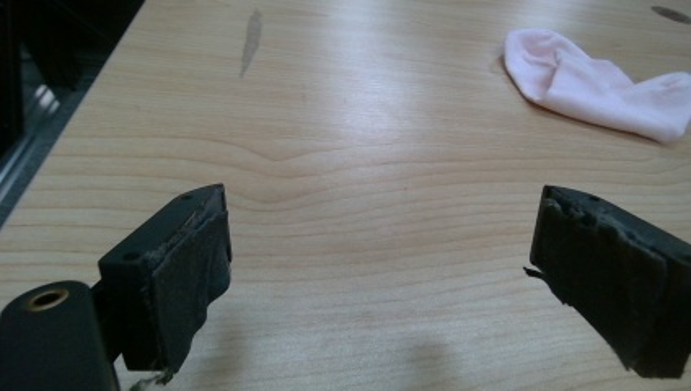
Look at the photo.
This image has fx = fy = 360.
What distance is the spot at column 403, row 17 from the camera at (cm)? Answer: around 28.7 cm
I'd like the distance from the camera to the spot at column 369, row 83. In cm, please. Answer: around 21.3 cm
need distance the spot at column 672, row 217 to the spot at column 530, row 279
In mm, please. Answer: around 101 mm
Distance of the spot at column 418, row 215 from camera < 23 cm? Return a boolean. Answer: true
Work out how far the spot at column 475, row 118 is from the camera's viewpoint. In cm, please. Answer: around 20.6 cm
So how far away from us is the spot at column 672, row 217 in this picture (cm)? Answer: around 17.6 cm
